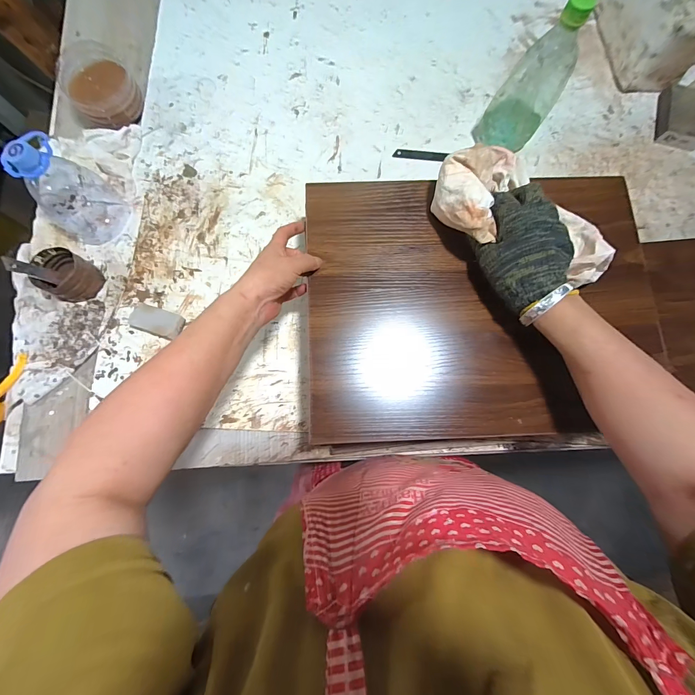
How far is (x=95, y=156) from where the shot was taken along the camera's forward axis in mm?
499

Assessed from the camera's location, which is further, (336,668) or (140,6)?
(140,6)

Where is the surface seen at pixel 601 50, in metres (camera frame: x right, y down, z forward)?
(0.467, -0.546, 0.571)

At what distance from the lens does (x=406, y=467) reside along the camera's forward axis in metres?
0.311

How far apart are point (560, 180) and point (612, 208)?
0.077 m

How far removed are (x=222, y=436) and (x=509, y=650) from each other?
390 millimetres

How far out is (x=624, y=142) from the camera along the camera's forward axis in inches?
21.87

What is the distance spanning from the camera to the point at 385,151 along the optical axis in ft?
1.751

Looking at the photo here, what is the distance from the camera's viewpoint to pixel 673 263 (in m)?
0.506

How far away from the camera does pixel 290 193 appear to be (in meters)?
0.516

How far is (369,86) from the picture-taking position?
559 millimetres

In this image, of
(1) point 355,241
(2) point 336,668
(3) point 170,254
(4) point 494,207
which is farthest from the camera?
(3) point 170,254

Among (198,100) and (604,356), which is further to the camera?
(198,100)

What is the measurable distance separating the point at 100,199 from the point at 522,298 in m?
0.638

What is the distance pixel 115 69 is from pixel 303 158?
31.2cm

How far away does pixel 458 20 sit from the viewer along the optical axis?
0.594 metres

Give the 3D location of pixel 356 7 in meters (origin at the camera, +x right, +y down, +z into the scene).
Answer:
(0.016, -0.643, 0.586)

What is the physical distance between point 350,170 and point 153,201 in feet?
1.072

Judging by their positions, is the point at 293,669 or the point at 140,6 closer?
the point at 293,669

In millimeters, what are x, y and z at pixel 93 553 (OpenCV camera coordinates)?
(-148, 120, 180)

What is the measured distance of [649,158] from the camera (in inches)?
21.59

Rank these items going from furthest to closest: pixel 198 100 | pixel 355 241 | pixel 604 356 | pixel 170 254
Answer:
pixel 198 100, pixel 170 254, pixel 355 241, pixel 604 356

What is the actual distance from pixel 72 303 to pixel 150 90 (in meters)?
0.397
